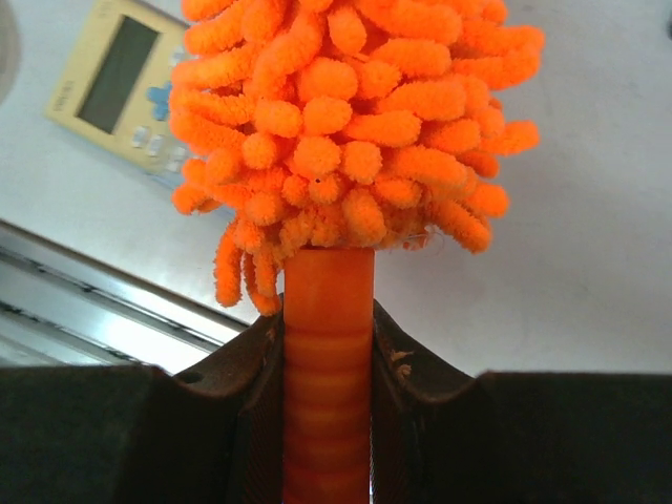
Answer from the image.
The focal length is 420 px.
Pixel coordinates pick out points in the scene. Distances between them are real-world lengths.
Please compute the straight-line distance between pixel (574, 21) and pixel (298, 479). 25.9cm
Check whether the distance from the camera to pixel (366, 161) exceeds 5cm. yes
Range to pixel (193, 246)? 23.7cm
What's the distance to pixel (545, 254) from the camera position? 23.0cm
Quick check: how far is pixel (545, 254) from pixel (193, 246)? 19.8cm
Depth estimate for pixel (574, 21), please. 22.3cm
distance camera pixel (298, 479) 11.0cm
